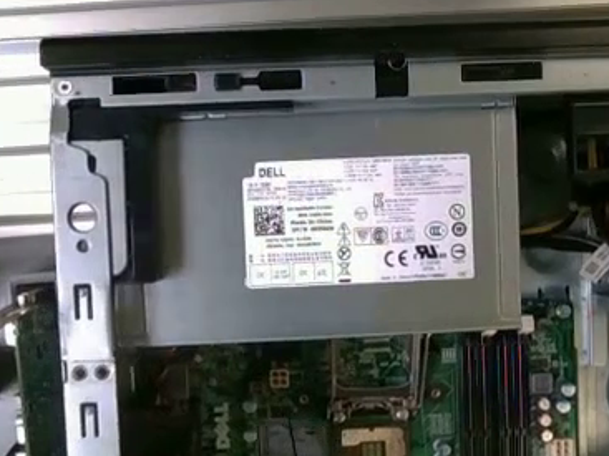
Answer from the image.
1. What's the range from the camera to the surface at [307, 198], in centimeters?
22.4 centimetres
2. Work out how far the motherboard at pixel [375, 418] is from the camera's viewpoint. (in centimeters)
37.0 centimetres
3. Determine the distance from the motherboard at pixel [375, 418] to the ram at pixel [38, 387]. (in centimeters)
18.4 centimetres
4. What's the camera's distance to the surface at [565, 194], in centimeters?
38.8 centimetres
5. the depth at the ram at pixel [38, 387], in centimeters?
30.2 centimetres
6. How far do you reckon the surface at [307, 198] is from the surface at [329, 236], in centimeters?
1.5 centimetres
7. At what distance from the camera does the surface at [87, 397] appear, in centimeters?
20.1 centimetres
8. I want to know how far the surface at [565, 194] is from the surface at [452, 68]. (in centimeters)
19.8 centimetres
